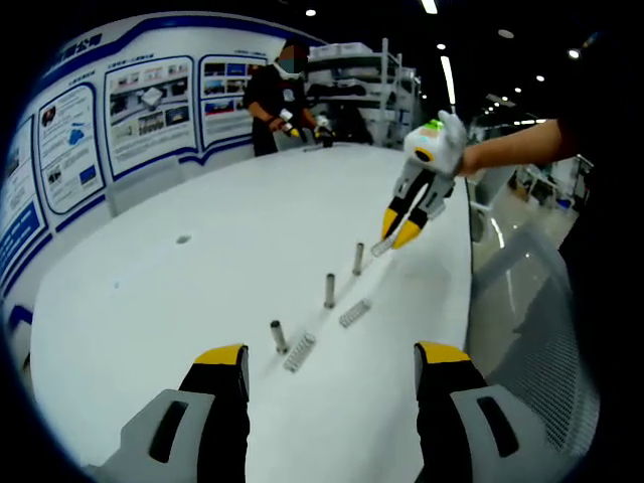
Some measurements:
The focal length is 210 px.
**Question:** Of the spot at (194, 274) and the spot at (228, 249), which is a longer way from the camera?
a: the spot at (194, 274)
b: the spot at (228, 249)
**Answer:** b: the spot at (228, 249)

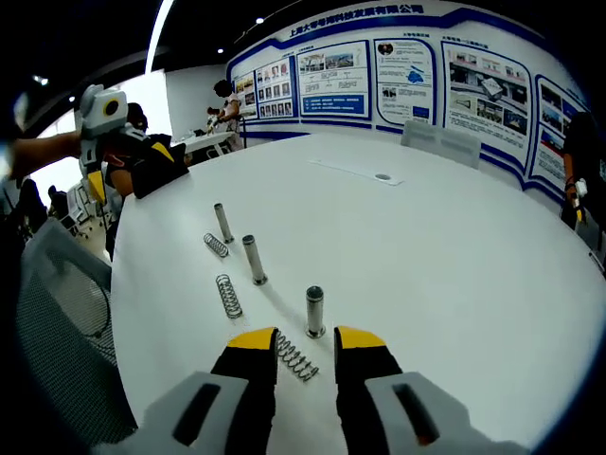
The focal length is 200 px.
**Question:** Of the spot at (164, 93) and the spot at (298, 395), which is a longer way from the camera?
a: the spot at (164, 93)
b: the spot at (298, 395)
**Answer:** a: the spot at (164, 93)

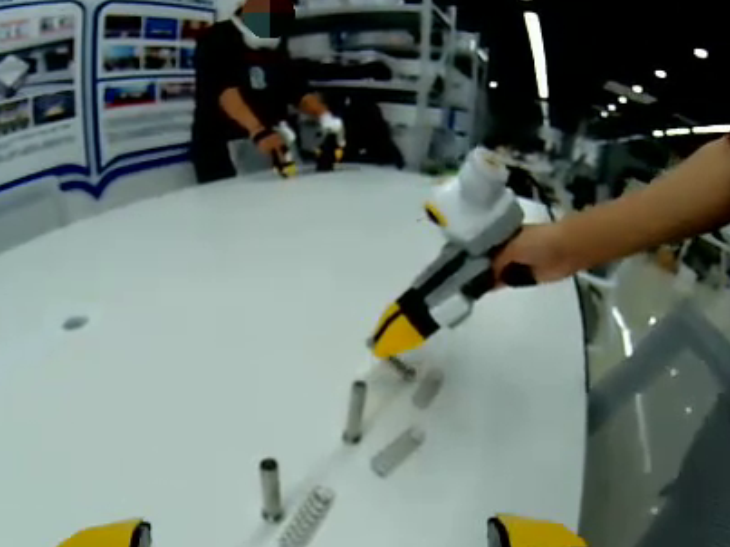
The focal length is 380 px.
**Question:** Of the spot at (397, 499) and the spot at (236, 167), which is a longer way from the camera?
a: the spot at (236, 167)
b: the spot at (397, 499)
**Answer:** a: the spot at (236, 167)

